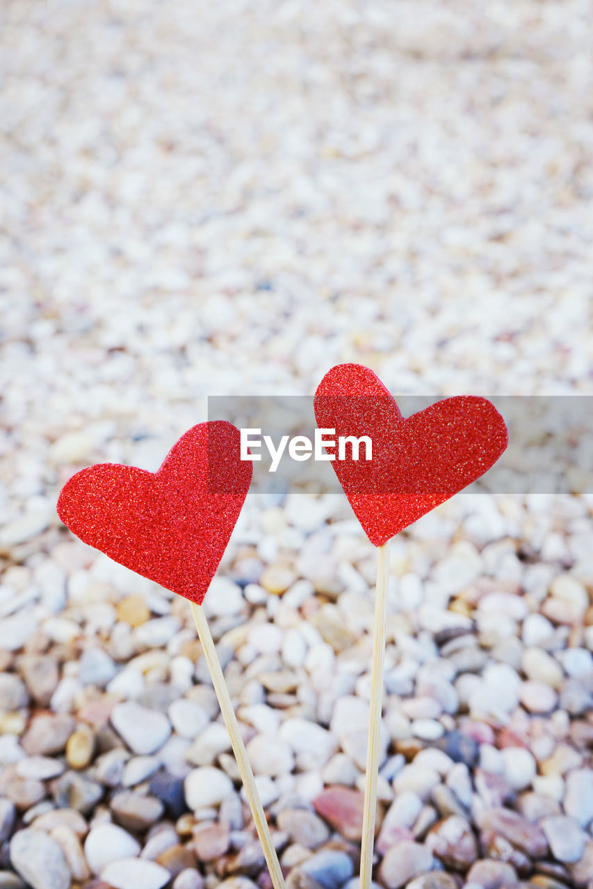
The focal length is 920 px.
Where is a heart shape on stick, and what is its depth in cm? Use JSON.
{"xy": [405, 448], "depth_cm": 24.9}
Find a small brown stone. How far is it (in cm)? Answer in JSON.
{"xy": [60, 819], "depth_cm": 33.7}
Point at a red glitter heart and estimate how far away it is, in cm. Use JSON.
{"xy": [165, 510], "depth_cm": 25.0}
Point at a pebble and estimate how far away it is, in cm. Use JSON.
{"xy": [514, 831], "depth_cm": 33.5}
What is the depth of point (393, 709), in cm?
38.3
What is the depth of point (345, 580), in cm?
44.3
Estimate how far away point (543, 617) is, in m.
0.42
